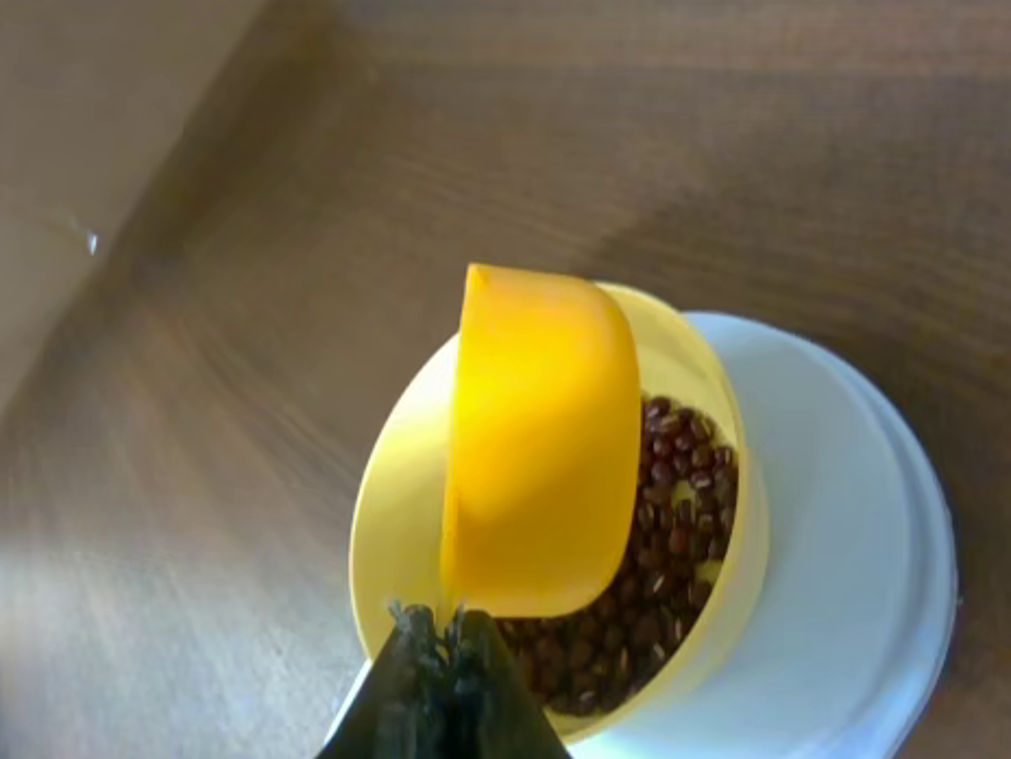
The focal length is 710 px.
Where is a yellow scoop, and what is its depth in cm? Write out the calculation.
Position in the image: (545, 387)
Edges: (530, 616), (557, 275)
Apparent size = √((557 - 530)² + (616 - 275)²) = 342 px
Physical size ≈ 5.8 cm
Depth = focal length · physical size / apparent size = 710 · 5.8 / 342 = 12.0 cm
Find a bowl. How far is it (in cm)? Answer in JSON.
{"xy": [397, 528], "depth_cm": 21.9}
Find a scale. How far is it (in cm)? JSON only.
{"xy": [807, 705], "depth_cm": 16.1}
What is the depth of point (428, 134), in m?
0.457
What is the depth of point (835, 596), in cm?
16.5
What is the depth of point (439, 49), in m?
0.499
